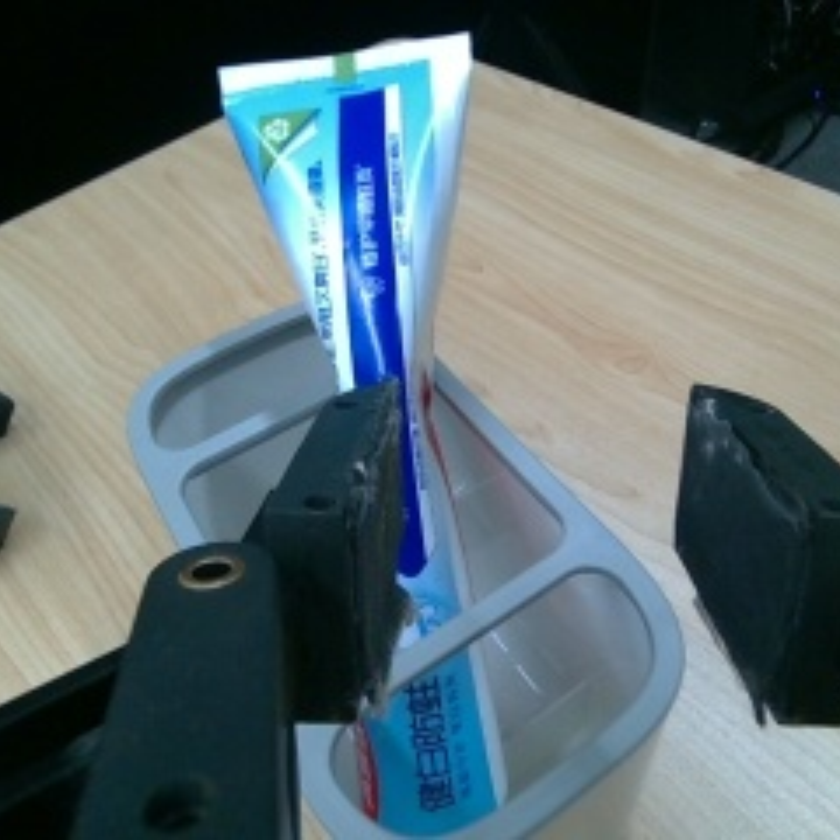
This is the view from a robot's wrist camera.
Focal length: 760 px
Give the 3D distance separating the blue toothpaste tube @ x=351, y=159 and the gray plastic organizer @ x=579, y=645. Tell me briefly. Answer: Close to 11.6 centimeters.
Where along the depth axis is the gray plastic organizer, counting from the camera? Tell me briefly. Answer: It's about 16.2 centimeters away.
